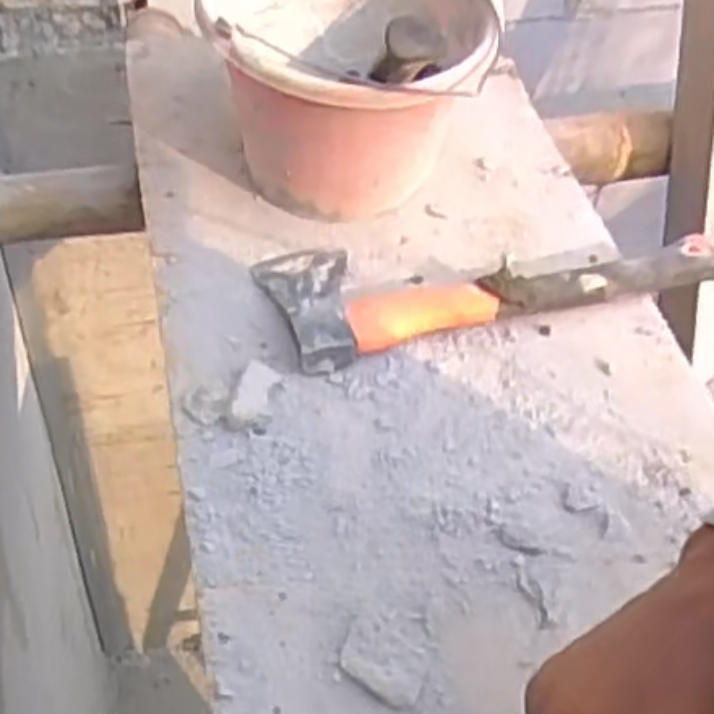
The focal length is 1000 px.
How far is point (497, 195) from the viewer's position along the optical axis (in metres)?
0.883

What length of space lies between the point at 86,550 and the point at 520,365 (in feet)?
5.521

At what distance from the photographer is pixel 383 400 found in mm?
720

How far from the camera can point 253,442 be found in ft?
2.241

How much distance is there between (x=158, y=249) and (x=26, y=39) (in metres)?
0.755

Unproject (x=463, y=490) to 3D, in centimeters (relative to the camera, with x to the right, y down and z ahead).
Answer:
(6.8, 8.9, 66.9)

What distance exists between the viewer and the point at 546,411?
28.36 inches

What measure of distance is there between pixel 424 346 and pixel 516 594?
0.685ft

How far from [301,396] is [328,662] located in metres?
0.206

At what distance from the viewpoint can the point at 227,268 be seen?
31.98 inches

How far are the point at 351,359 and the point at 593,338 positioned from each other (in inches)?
7.18

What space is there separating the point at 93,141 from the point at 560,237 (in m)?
0.852

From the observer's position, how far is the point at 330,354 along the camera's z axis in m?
0.718

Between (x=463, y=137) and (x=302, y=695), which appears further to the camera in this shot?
(x=463, y=137)

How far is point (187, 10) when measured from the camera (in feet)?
4.567

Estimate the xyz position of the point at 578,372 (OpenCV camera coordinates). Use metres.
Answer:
(0.157, 0.012, 0.744)

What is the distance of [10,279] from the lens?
5.186 feet

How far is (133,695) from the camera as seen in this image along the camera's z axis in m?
2.478

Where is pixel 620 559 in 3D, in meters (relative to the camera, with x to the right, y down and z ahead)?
(0.161, 0.127, 0.640)
